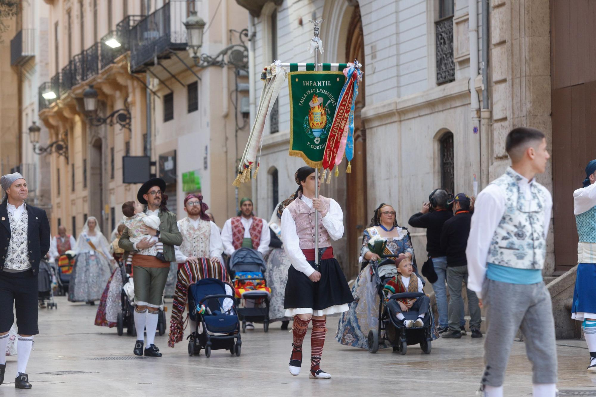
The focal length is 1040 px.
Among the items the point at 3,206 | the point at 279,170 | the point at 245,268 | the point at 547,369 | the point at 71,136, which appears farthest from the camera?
the point at 71,136

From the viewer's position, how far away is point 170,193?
1228 inches

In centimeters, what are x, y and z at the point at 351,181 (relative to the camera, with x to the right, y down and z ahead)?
(110, -35, 2120)

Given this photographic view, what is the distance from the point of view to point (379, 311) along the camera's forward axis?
11750 millimetres

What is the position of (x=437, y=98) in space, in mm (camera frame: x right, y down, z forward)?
(2243, -1608, 16641)

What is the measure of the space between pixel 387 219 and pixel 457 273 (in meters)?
1.63

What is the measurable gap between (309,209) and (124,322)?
251 inches

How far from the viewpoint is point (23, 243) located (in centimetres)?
934

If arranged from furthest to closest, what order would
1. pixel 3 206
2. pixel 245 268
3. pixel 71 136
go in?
pixel 71 136 > pixel 245 268 > pixel 3 206

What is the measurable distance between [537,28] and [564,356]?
15.9ft

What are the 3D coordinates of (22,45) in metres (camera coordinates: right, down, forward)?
(-13.39, -7.43, 50.34)

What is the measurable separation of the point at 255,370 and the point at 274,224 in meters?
6.20

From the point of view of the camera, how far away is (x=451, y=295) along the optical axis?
1323 cm

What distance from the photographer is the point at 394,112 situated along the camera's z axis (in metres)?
18.0

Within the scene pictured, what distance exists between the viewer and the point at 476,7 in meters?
15.4

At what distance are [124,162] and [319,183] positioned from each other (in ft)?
65.4

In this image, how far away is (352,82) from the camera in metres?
10.0

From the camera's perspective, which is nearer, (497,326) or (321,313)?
(497,326)

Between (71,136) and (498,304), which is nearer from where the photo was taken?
(498,304)

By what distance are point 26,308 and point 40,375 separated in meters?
1.21

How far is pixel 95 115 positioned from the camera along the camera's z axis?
31.7 m

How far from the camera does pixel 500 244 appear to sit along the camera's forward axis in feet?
19.8

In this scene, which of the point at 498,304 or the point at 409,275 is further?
the point at 409,275
